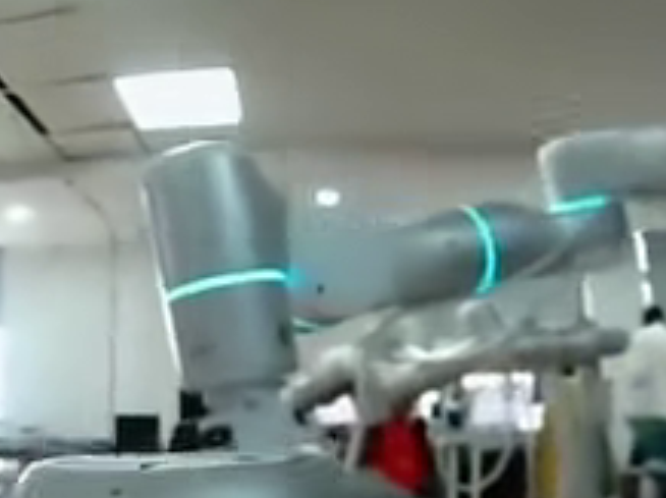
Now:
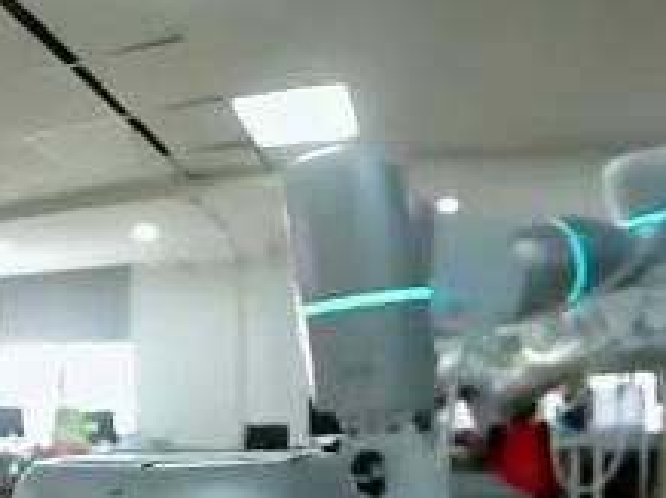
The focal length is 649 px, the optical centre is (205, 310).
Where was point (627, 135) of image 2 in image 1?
[512, 134]
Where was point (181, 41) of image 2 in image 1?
[69, 14]
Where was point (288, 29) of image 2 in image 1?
[181, 7]
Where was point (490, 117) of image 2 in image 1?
[379, 111]
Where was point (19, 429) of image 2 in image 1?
out of view
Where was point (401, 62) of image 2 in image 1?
[294, 49]
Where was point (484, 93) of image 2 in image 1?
[375, 85]
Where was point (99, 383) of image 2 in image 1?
out of view
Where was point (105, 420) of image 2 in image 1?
out of view
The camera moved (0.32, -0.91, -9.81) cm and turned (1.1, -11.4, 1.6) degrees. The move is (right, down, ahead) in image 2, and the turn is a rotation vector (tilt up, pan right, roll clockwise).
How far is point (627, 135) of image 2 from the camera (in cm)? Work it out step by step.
Match in image 1: (512, 134)
Lens distortion: too large to triangulate
Depth by eye: about 332.3 cm
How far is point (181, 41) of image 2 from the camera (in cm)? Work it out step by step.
Match in image 1: (69, 14)
Lens distortion: too large to triangulate
Depth by eye: about 273.3 cm
